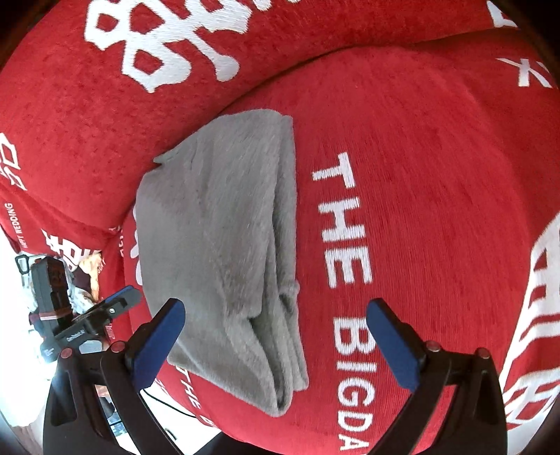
What's the z-distance of the spot at (153, 335) from the camera, in cm? Answer: 7.6 centimeters
Which has the lower depth value, the spot at (425, 255) or the spot at (359, 279)? Answer: the spot at (425, 255)
Range to the spot at (407, 123), in cm? Answer: 14.4 centimeters
